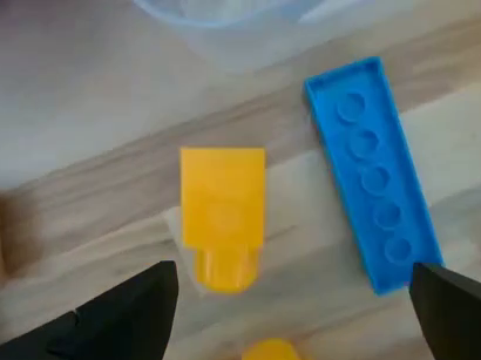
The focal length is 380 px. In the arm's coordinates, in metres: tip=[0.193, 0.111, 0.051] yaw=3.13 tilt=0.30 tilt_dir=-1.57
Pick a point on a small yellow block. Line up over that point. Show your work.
Small yellow block: pixel (222, 214)
Spot straight below the gripper: (288, 248)
Offset right in the picture ~ -0.026 m
Offset up in the picture ~ 0.018 m
Picture right, in the arm's axes = (cos(yaw), sin(yaw)) = (cos(3.13), sin(3.13)) = (-1.000, 0.012)
Picture up, in the arm's axes = (-sin(yaw), cos(yaw)) = (-0.012, -1.000)
Move = offset right * picture right + offset up * picture up = -0.026 * (-1.000, 0.012) + 0.018 * (-0.012, -1.000) = (0.026, -0.018) m
Target = tip + move = (0.193, 0.111) + (0.026, -0.018) = (0.219, 0.093) m
Length of the move = sqrt(0.026**2 + (-0.018)**2) = 0.032 m
Lined up already (within 0.02 m)? 0.032 >= 0.02, so no
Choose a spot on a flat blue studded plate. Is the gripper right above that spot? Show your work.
Flat blue studded plate: pixel (373, 172)
Spot straight below the gripper: (288, 248)
Offset right in the picture ~ 0.036 m
Offset up in the picture ~ 0.034 m
Picture right, in the arm's axes = (cos(yaw), sin(yaw)) = (cos(3.13), sin(3.13)) = (-1.000, 0.012)
Picture up, in the arm's axes = (-sin(yaw), cos(yaw)) = (-0.012, -1.000)
Move = offset right * picture right + offset up * picture up = 0.036 * (-1.000, 0.012) + 0.034 * (-0.012, -1.000) = (-0.036, -0.034) m
Target = tip + move = (0.193, 0.111) + (-0.036, -0.034) = (0.157, 0.077) m
Length of the move = sqrt((-0.036)**2 + (-0.034)**2) = 0.050 m
Lined up (within 0.02 m)? 0.050 >= 0.02, so no
